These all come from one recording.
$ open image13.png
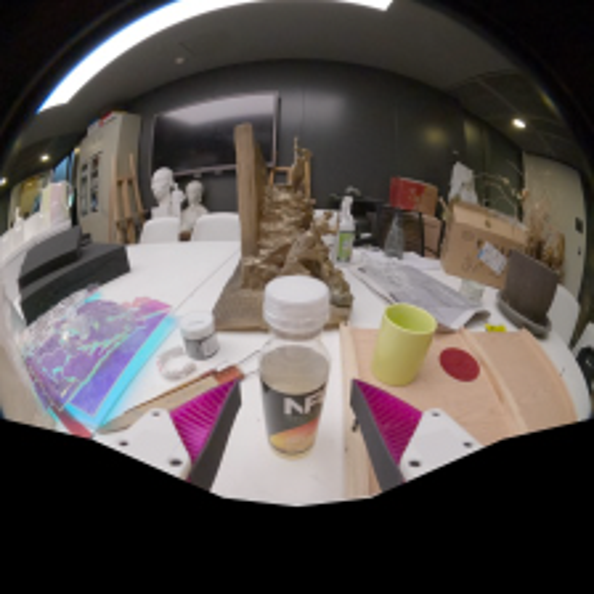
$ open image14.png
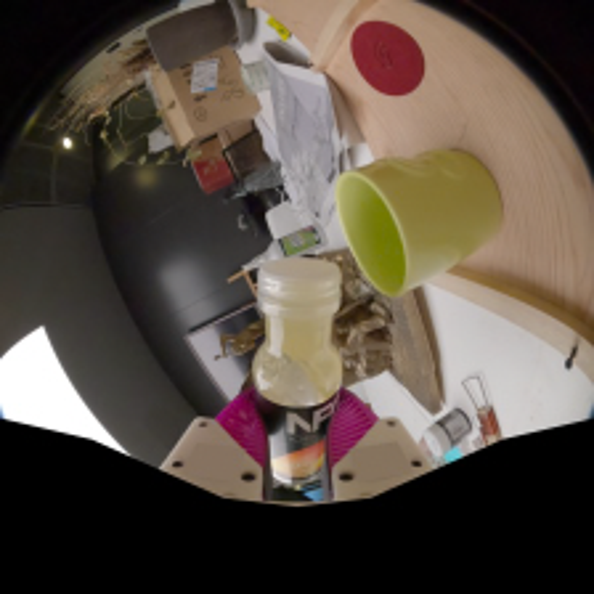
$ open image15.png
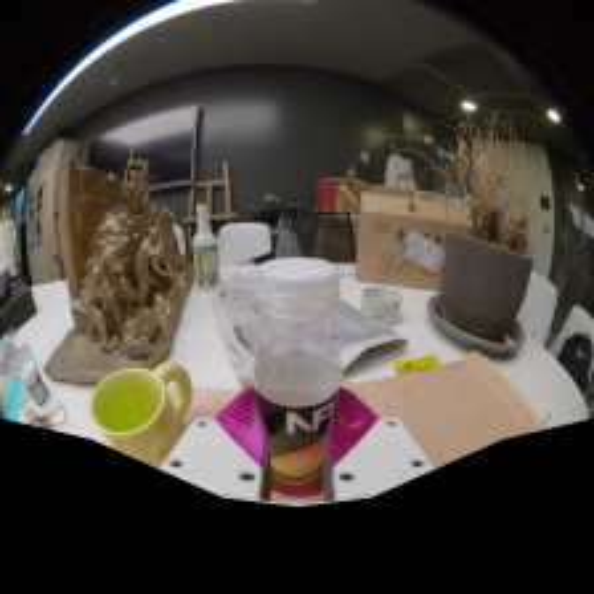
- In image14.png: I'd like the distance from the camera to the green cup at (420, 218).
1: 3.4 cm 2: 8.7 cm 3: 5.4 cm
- 2
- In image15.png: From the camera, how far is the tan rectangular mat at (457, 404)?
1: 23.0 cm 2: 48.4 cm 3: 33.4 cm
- 1
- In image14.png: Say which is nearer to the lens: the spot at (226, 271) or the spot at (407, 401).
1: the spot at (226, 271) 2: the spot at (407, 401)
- 2
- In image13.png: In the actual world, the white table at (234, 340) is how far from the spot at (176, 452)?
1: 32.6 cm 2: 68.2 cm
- 1
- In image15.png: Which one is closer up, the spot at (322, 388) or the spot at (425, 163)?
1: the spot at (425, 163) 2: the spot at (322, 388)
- 2
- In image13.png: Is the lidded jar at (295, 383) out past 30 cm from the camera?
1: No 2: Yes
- 1
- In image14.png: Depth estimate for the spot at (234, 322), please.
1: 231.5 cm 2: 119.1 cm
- 1
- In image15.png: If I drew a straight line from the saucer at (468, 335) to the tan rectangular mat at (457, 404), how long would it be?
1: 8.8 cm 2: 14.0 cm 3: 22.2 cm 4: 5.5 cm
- 2
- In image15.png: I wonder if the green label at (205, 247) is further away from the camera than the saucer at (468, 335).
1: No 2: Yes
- 2
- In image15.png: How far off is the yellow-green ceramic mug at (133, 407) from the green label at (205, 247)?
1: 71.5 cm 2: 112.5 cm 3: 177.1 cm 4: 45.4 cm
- 4
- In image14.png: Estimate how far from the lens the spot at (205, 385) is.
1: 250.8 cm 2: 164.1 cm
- 1
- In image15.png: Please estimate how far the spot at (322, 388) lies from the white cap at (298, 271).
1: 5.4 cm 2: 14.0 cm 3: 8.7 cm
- 1
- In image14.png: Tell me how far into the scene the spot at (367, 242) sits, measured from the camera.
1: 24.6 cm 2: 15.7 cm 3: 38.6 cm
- 2
